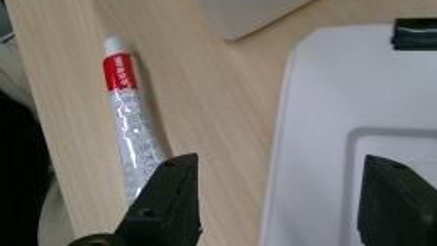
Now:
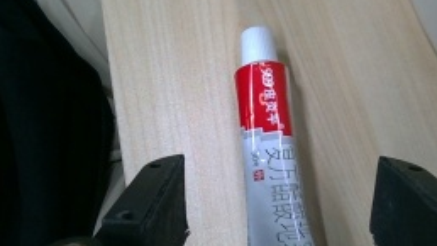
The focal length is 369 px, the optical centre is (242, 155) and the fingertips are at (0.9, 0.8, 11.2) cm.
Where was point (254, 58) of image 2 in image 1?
[112, 53]
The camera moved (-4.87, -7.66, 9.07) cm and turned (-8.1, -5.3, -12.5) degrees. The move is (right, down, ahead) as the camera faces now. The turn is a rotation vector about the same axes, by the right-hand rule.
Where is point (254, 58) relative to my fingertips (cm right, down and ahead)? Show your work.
Same point in image 1: (112, 53)
Lens distortion: small
Corrected for the turn = (112, 53) rotated by (8.1, 5.3, 12.5) degrees = (174, -25)
Shift in y = -25 - 58 = -83 px
Pixels from centre = -25 - 155 = -180 px
Depth = (focal length × move down - pixels from centre × move ahead) / shift = (369 × (-7.66) - (-180) × 9.07) / (-83) = (-2826.54 - (-1632.6)) / (-83) = -1193.94 / (-83) = 14.4 cm
Right of the camera = (x - centre x) × depth / focal length = (254 - 242) × 14.4 / 369 = 0.5 cm
Down from the camera = (y - centre y) × depth / focal length = (58 - 155) × 14.4 / 369 = -3.8 cm
From the fingertips = (right, down, depth) - fingertips = (0.5, -3.8, 14.4) - (0.9, 0.8, 11.2) = (-0.4, -4.6, 3.2) cm
If I closed now, would that point be between the fingertips? no
